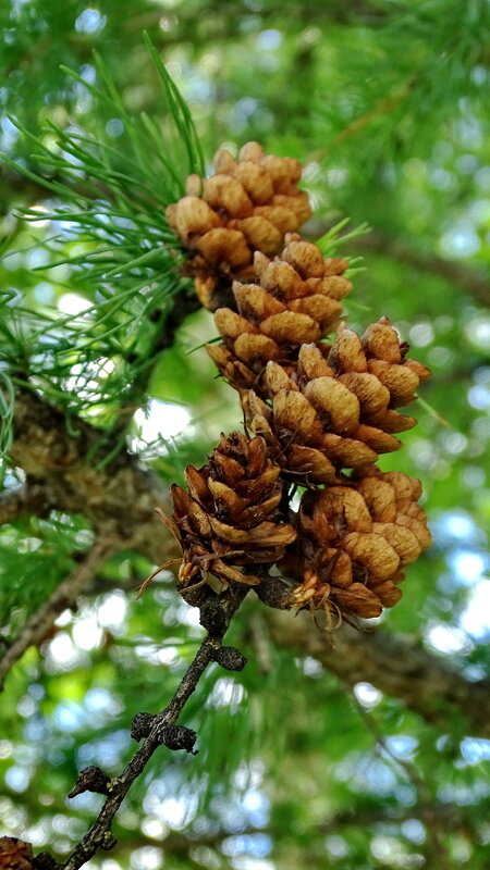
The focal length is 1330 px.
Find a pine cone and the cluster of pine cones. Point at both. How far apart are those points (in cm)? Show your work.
Pine cone: pixel (236, 216), depth ≈ 23.5 cm
Cluster of pine cones: pixel (294, 407), depth ≈ 20.0 cm
Difference in the image plane ≈ 3.6 cm
Depth difference = 23.5 − 20.0 = 3.5 cm
Distance = √(difference in the image plane² + depth difference²) = √(3.6² + 3.5²) = 5.0 cm
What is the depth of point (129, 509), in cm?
26.2
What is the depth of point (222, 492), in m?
0.191
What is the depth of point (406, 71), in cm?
32.5
